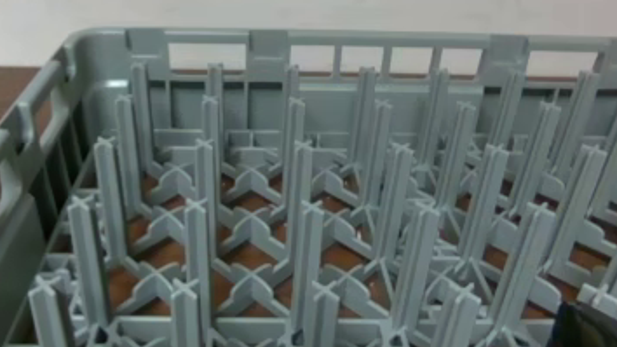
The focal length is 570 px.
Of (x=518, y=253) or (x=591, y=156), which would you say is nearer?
(x=518, y=253)

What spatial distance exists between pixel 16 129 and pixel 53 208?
0.218ft

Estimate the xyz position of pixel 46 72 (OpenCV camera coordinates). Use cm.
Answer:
(-16.6, -6.4, 34.2)

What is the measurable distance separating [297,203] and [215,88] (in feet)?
0.46

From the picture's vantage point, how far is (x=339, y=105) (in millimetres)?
442

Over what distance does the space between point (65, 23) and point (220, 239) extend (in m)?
0.34

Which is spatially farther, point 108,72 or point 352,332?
point 108,72

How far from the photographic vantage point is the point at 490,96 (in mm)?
454

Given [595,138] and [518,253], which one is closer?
[518,253]

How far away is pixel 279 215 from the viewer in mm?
378

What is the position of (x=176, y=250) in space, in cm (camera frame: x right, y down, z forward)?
(-8.3, 4.8, 35.2)

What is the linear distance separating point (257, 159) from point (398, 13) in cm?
24.7

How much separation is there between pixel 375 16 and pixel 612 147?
0.27 metres

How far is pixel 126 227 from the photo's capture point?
13.18 inches

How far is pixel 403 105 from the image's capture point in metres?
0.44

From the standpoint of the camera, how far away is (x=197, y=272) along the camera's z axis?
272 millimetres

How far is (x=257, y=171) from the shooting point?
0.42 metres

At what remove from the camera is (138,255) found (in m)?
0.35

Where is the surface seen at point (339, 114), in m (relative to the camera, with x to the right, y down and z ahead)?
(0.023, -0.047, 0.444)

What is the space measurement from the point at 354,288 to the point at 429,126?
16.6 centimetres

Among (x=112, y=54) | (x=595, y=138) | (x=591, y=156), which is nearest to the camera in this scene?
(x=591, y=156)

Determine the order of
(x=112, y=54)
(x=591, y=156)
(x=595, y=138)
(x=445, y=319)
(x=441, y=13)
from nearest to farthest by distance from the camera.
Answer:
1. (x=445, y=319)
2. (x=591, y=156)
3. (x=112, y=54)
4. (x=595, y=138)
5. (x=441, y=13)

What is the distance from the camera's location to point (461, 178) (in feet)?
1.40
